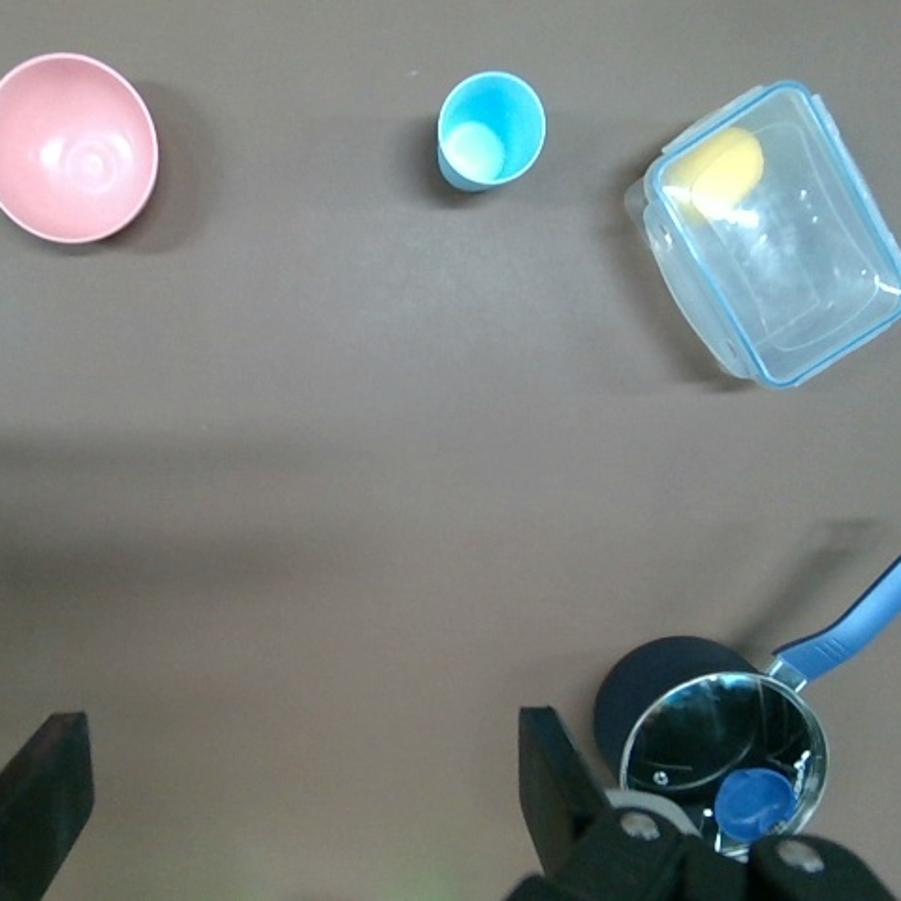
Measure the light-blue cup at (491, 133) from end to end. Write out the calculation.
Actual span ≈ 8.8 cm
Endpoints: (491, 72), (491, 187)
Span in pixels = 187 − 72 = 115 px
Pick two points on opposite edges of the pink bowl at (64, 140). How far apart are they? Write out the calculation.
Actual span ≈ 13.6 cm
Endpoints: (67, 53), (67, 241)
Span in pixels = 241 − 53 = 188 px
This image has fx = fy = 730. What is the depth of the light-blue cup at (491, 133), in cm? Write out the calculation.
Distance from the camera = focal length × actual span / span in pixels = 730 × 8.8 / 115 = 55.9 cm
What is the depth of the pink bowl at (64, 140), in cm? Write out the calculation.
Distance from the camera = focal length × actual span / span in pixels = 730 × 13.6 / 188 = 52.8 cm
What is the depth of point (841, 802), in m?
0.685
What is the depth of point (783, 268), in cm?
56.2
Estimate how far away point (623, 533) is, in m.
0.644
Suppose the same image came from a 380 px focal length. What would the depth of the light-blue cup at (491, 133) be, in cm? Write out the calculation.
Distance from the camera = focal length × actual span / span in pixels = 380 × 8.8 / 115 = 29.1 cm
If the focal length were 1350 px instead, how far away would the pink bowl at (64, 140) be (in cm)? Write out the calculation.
Distance from the camera = focal length × actual span / span in pixels = 1350 × 13.6 / 188 = 97.7 cm
